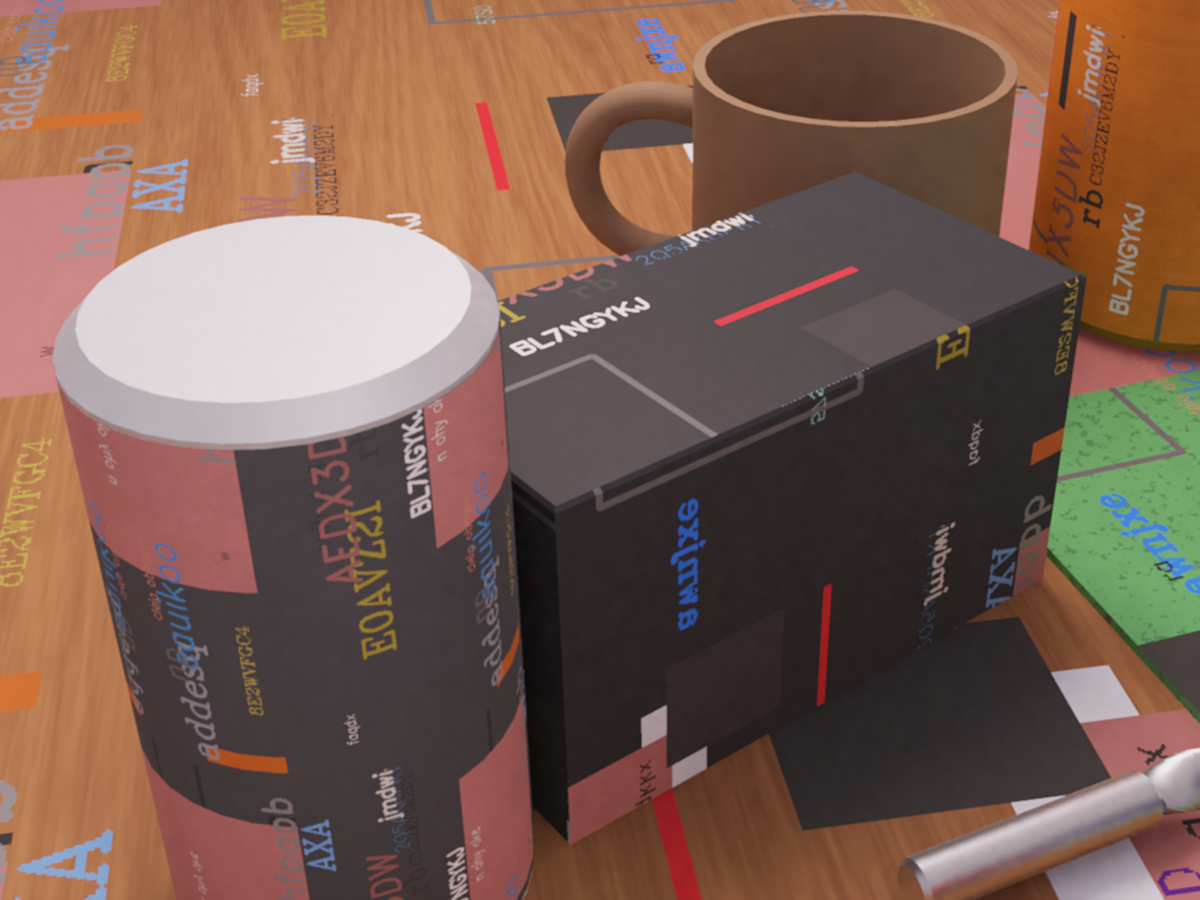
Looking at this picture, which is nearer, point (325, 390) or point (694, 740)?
point (325, 390)

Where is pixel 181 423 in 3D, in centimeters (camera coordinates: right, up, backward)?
(-5.6, 0.4, -23.1)

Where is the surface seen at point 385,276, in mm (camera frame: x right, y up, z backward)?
(-33, 26, -261)

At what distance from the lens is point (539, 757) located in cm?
32.4

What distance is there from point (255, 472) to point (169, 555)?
0.022 metres

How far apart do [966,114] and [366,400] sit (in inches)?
9.16

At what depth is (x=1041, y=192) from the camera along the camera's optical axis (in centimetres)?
48.1

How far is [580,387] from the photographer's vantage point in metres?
0.316

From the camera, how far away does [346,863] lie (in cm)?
27.4

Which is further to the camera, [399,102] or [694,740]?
[399,102]

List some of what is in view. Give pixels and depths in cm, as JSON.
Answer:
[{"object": "box", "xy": [768, 474], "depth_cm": 31.4}]

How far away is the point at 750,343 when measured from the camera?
1.077 feet

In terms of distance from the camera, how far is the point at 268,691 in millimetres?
254

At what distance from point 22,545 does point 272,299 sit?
18.7 cm

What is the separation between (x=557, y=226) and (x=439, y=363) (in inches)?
12.47

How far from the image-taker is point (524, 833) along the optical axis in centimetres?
30.5

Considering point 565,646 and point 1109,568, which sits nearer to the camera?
point 565,646

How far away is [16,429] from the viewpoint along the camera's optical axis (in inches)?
18.01
